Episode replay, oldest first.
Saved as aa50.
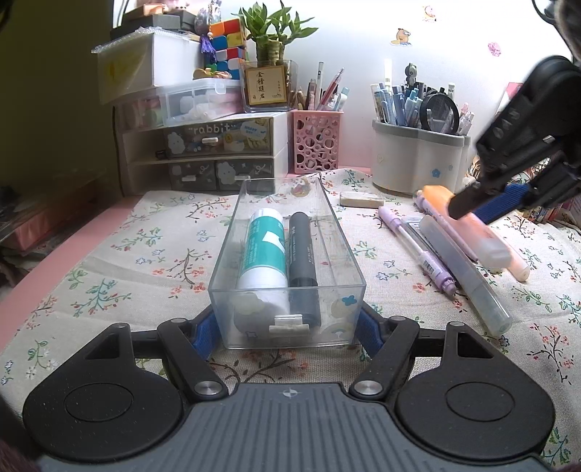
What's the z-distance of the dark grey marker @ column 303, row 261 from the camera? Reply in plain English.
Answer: It's about 16.9 centimetres away.
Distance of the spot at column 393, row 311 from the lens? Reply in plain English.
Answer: Somewhere near 16.2 centimetres.
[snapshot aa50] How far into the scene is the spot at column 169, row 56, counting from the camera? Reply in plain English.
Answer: It's roughly 24.3 centimetres from the lens.
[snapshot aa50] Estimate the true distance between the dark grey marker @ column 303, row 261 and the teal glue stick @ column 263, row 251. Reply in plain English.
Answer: Roughly 2.6 centimetres in a straight line.
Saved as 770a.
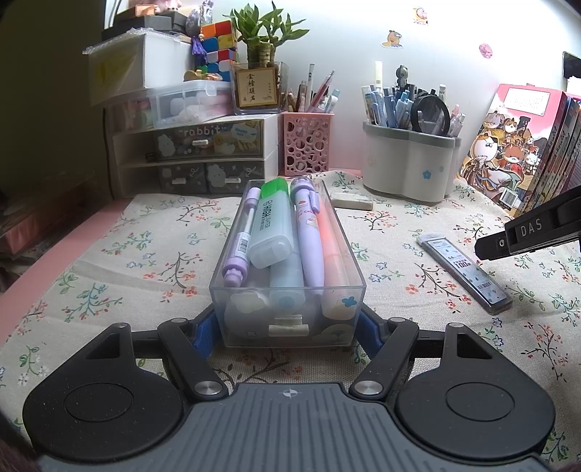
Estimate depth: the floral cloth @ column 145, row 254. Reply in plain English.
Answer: It's about 21.9 centimetres away.
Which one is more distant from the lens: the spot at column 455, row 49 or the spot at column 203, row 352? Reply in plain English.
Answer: It would be the spot at column 455, row 49.
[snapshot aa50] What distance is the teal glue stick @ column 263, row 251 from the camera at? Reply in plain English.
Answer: Estimated at 16.8 centimetres.
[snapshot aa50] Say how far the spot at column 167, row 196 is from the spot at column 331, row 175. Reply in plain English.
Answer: roughly 21.6 centimetres
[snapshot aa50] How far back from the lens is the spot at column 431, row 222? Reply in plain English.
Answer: 21.3 centimetres from the camera.
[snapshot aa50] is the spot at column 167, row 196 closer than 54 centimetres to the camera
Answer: yes
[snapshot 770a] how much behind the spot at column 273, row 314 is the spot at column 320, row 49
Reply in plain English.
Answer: That's about 22.7 centimetres.
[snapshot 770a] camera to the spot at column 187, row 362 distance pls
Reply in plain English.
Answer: The camera is 6.9 centimetres from the spot at column 187, row 362.
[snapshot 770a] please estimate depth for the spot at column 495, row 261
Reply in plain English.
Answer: 20.3 centimetres, roughly.
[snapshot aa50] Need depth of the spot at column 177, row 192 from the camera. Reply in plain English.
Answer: 33.0 centimetres, roughly.
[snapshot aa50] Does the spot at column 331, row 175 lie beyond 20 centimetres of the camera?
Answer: yes
